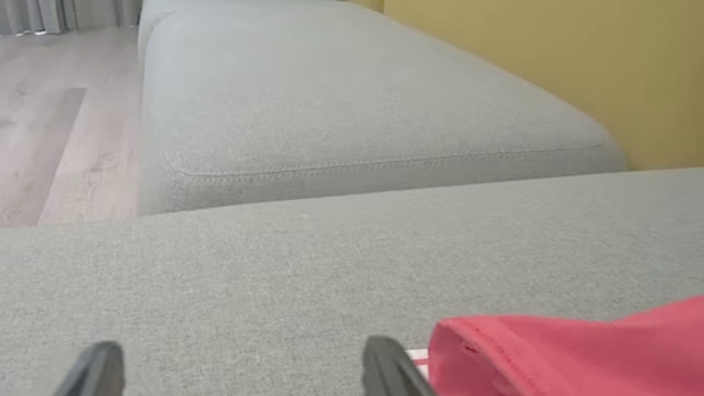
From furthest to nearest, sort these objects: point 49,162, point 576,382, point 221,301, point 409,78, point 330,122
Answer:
point 49,162, point 409,78, point 330,122, point 221,301, point 576,382

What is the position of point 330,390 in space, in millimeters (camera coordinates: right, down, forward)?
(-9, 88, 277)

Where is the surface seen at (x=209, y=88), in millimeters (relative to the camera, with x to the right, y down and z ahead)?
(-193, -148, 845)

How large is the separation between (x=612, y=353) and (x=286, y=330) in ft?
0.500

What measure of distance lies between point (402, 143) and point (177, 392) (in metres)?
0.483

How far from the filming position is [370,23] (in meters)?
1.293

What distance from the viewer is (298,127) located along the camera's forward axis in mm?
722

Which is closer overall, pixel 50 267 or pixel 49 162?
pixel 50 267

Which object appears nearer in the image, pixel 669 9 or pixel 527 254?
pixel 527 254

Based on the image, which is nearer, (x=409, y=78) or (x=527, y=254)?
(x=527, y=254)

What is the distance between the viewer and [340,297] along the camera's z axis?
34.9 cm

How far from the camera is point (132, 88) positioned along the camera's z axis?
7.564 feet

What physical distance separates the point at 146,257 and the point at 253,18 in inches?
40.24

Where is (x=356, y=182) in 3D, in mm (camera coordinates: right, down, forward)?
(3, -15, 689)

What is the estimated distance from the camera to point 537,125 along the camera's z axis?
0.780 metres

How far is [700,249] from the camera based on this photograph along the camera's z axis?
0.413 metres

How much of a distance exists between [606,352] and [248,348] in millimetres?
159

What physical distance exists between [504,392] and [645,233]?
0.251 meters

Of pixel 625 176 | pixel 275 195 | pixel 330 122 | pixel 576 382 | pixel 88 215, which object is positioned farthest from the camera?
pixel 88 215

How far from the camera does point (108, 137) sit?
1.784 m

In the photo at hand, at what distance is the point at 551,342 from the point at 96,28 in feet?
12.233

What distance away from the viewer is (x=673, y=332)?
0.241 meters

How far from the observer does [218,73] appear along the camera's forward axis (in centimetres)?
90.9
